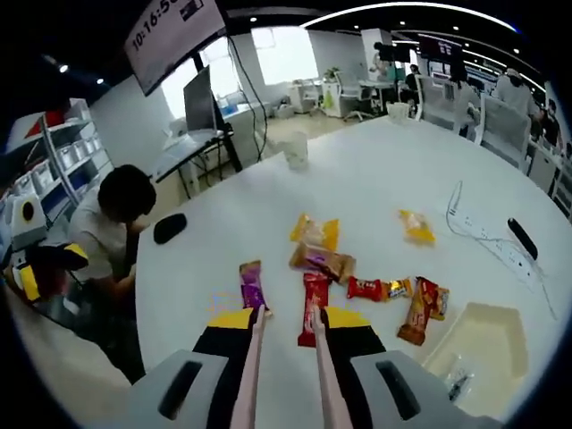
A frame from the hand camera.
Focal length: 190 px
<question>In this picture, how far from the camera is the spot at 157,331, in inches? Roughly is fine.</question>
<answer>approximately 9 inches</answer>
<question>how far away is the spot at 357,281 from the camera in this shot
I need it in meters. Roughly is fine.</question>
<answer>approximately 0.22 meters</answer>
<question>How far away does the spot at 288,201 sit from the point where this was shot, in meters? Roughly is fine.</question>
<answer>approximately 0.38 meters</answer>
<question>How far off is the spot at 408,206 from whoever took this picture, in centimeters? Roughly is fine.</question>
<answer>approximately 30 centimeters</answer>
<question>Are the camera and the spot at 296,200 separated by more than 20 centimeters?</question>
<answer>yep</answer>
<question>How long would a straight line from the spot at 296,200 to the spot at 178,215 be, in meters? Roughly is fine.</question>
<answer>approximately 0.29 meters</answer>
